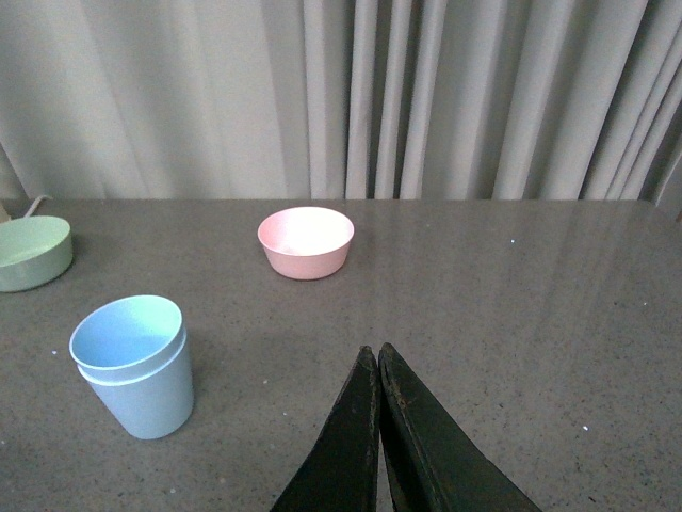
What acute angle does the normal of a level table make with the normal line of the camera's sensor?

Approximately 57 degrees.

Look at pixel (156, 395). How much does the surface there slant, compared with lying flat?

Approximately 82 degrees.

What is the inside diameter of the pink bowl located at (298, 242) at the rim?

Approximately 119 millimetres.

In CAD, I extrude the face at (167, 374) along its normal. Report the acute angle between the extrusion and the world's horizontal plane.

Approximately 5 degrees.

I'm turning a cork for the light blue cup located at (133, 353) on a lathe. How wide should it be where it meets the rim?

Approximately 72 millimetres.

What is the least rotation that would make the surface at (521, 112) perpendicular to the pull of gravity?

Approximately 87 degrees.

